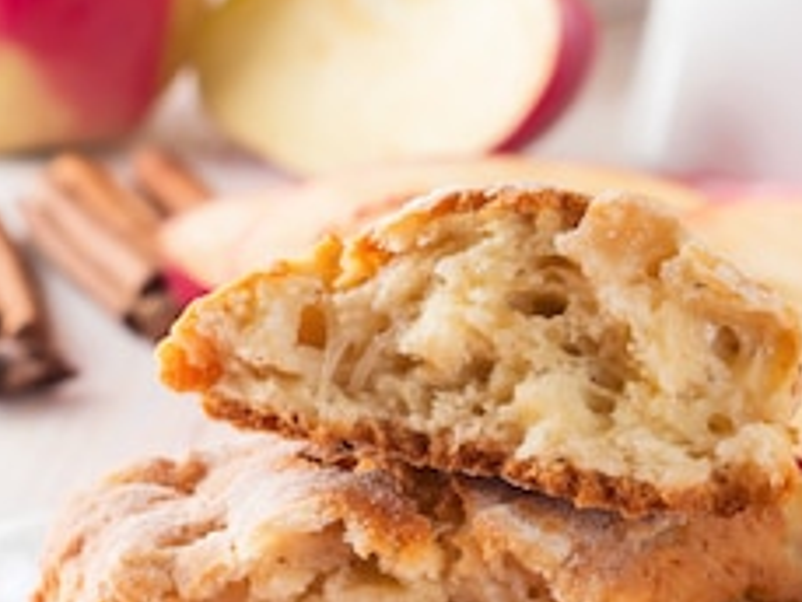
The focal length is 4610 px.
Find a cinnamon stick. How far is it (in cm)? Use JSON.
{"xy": [103, 239], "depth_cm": 74.2}
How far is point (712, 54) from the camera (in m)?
0.776
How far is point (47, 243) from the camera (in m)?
0.750
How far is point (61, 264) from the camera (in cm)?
74.4
